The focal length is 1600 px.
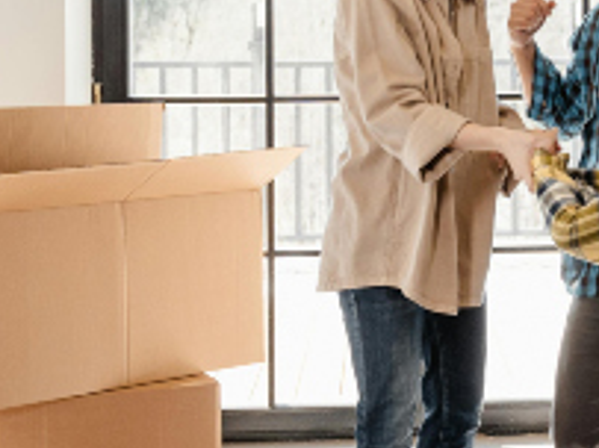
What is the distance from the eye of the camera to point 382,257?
2276mm

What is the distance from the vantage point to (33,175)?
2.86 meters

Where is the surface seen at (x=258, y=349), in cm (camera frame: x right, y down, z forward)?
(-8, 26, 334)

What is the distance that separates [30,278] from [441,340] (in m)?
0.89

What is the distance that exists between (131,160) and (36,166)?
18 cm

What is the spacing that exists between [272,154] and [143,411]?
0.55m

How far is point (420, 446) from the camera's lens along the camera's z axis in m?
2.47

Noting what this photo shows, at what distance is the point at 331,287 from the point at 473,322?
24 centimetres

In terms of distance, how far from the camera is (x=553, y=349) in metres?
3.81

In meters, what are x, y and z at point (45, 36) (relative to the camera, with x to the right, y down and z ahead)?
(-0.53, -0.40, 3.57)

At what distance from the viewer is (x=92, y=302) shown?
3.08m

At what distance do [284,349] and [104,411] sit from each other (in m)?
0.82

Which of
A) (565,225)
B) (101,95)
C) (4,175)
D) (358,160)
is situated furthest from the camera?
(101,95)

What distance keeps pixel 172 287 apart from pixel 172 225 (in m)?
0.12

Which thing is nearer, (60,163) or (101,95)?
(60,163)

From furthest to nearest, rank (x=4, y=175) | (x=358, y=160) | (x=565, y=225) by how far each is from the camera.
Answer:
1. (x=4, y=175)
2. (x=358, y=160)
3. (x=565, y=225)

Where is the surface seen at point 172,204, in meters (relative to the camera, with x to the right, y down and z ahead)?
(-0.24, -0.04, 3.18)

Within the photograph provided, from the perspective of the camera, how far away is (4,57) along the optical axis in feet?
11.7

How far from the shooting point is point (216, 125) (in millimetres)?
3792

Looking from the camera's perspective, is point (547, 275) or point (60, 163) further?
point (547, 275)

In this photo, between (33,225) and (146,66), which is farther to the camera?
(146,66)

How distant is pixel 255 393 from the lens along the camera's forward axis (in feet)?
12.7

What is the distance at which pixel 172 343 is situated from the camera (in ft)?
10.5
